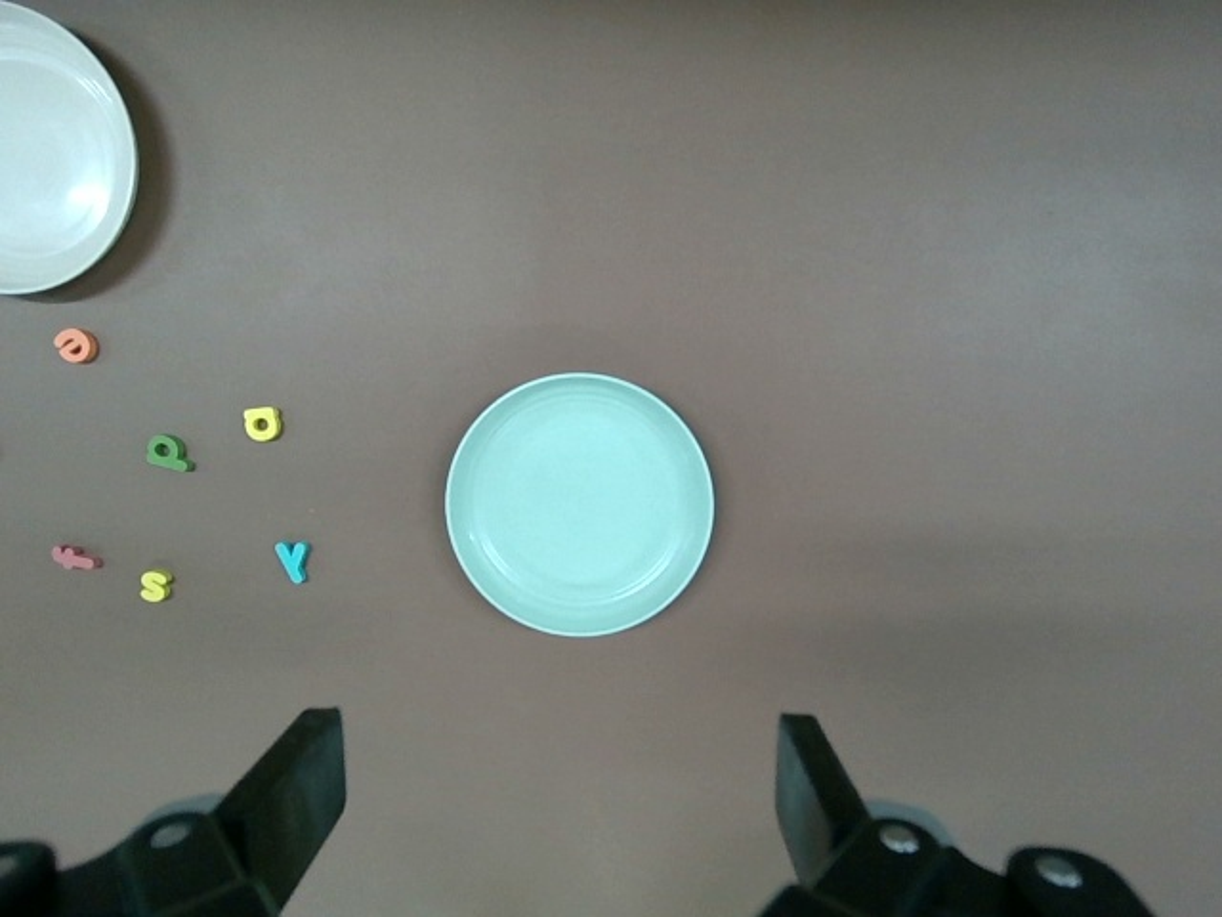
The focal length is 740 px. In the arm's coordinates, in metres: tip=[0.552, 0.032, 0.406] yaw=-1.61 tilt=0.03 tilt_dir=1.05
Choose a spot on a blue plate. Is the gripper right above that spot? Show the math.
Blue plate: at (579, 488)
Where the gripper would land: (610, 485)
Gap right in the picture ≈ -0.024 m
Gap up in the picture ≈ -0.001 m
Picture right, in the arm's axes = (cos(yaw), sin(yaw)) = (cos(-1.61), sin(-1.61)) = (-0.039, -0.999)
Picture up, in the arm's axes = (-sin(yaw), cos(yaw)) = (0.999, -0.039)
Move = gap right × picture right + gap up × picture up = -0.024 × (-0.039, -0.999) + (-0.001) × (0.999, -0.039) = (0.000, 0.024) m
Goal = tip + move = (0.552, 0.032) + (0.000, 0.024) = (0.552, 0.056) m
Distance to move = √(0.000² + 0.024²) = 0.024 m
Lined up (within 0.02 m)? 0.024 ≥ 0.02, so no
